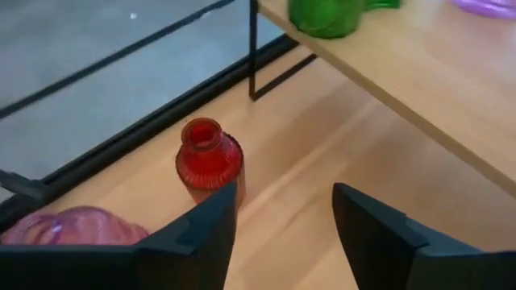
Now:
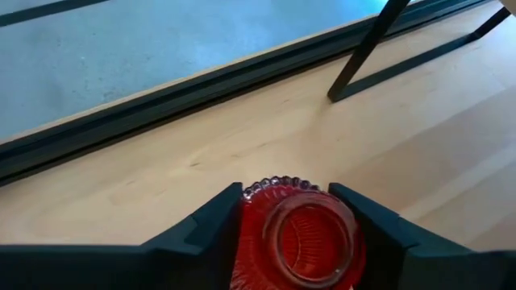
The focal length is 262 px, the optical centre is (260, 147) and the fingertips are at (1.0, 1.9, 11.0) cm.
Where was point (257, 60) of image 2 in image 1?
[203, 84]
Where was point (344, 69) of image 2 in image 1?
[249, 83]
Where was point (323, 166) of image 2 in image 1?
[258, 135]
